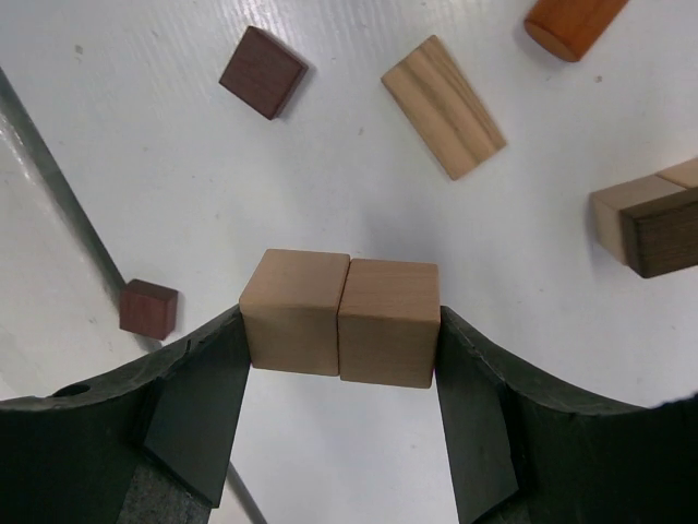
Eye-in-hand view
The distance from the camera to the dark reddish-brown block at pixel (263, 75) comes out to 20 cm.
The dark reddish-brown block at pixel (263, 75) is approximately 3 cm in width.
